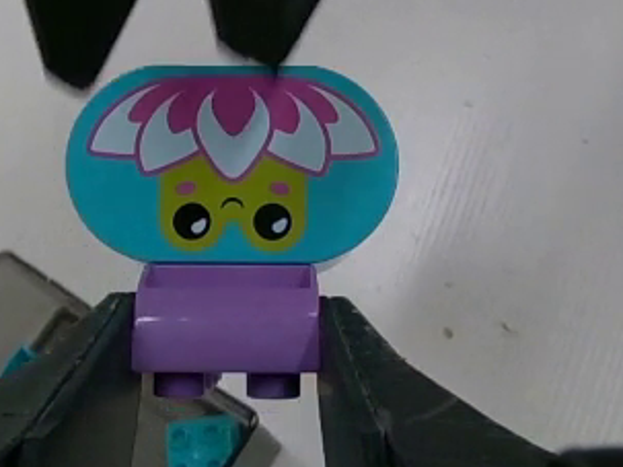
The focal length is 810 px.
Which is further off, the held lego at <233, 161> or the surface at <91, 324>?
held lego at <233, 161>
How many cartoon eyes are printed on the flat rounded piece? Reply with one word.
Two
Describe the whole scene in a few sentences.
A dark gripper holds a toy brick above a pale, slightly marked surface. Next to the brick is a flat rounded piece printed with a cartoon face and petal shapes. At the lower left, a grey container with some small toy bricks is partly in view.
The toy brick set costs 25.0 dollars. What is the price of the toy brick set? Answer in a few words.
25.0 dollars
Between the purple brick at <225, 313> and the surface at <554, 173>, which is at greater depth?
surface at <554, 173>
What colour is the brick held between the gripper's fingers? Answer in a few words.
It is purple.
